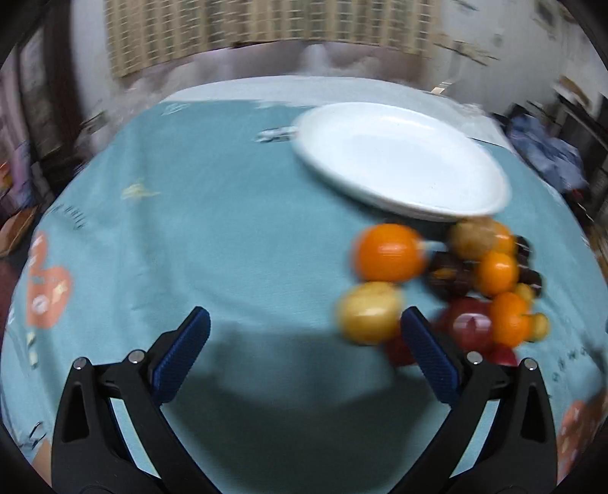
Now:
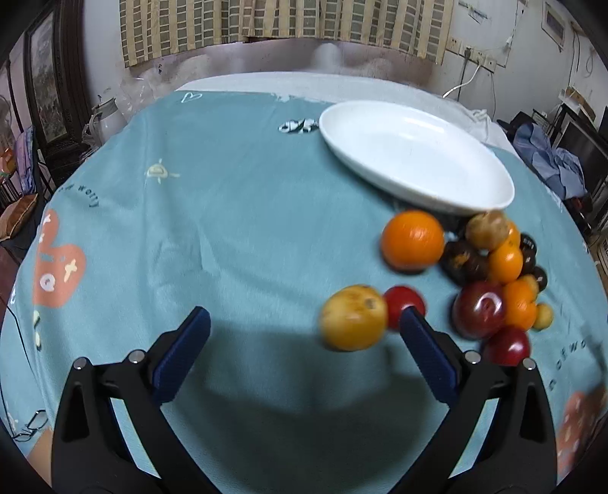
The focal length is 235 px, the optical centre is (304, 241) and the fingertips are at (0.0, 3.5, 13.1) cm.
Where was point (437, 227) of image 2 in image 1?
[417, 238]
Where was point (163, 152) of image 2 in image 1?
[143, 170]
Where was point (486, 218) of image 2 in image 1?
[471, 226]
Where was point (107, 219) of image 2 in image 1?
[90, 240]
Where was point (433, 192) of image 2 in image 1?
[413, 201]
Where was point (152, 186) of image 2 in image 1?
[130, 206]
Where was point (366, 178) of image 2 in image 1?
[342, 189]
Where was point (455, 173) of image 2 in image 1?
[441, 174]
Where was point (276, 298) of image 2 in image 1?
[246, 317]
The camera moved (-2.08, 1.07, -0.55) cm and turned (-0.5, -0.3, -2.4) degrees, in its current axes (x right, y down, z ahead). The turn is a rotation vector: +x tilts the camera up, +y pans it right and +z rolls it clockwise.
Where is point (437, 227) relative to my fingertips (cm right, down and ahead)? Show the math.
Match in image 1: (417, 238)
Lens distortion: too large to triangulate
Depth ≈ 14.3 cm
Right of the camera ≈ 9.2 cm
Down from the camera ≈ -1.0 cm
Offset = (right, down, depth) − fingertips = (9.2, -1.0, 14.3) − (0.0, 3.5, 13.1) = (9.2, -4.5, 1.2) cm
Would closing now pinch that exact spot? no
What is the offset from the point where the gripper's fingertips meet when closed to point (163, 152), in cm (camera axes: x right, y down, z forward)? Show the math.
Match in image 1: (143, 170)
Lens distortion: too large to triangulate
Depth ≈ 23.2 cm
Right of the camera ≈ -17.1 cm
Down from the camera ≈ -10.7 cm
Offset = (right, down, depth) − fingertips = (-17.1, -10.7, 23.2) − (0.0, 3.5, 13.1) = (-17.1, -14.2, 10.1) cm
Would closing now pinch that exact spot? no
